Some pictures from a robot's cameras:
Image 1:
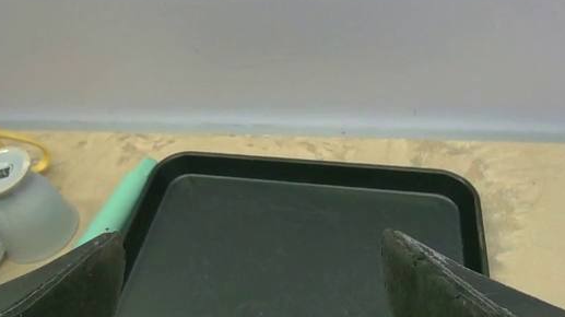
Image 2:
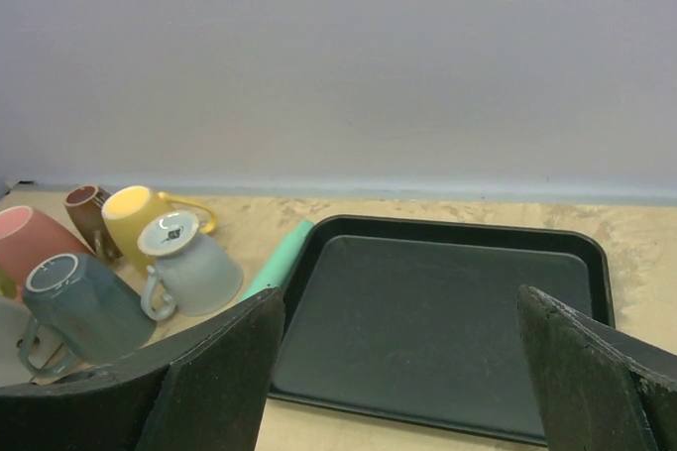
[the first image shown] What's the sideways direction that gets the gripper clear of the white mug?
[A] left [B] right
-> B
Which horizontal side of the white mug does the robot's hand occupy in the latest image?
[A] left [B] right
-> B
